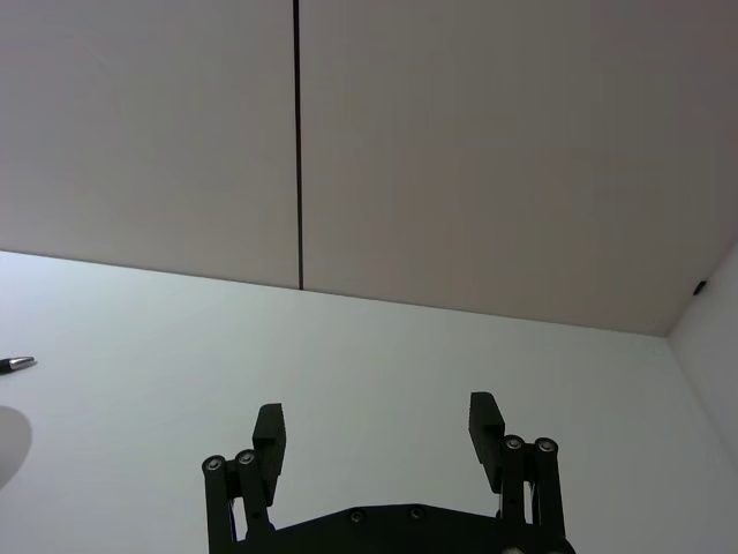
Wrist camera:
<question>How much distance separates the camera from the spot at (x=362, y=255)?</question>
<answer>19 inches</answer>
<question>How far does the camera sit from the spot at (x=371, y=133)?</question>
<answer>15 inches</answer>
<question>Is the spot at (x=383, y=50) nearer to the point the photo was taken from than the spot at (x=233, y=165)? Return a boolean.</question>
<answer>true</answer>
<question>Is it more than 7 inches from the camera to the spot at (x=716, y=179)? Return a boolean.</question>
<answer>true</answer>
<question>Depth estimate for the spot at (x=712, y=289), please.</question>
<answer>17 inches</answer>
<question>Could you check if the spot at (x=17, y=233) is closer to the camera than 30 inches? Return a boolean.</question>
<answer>true</answer>
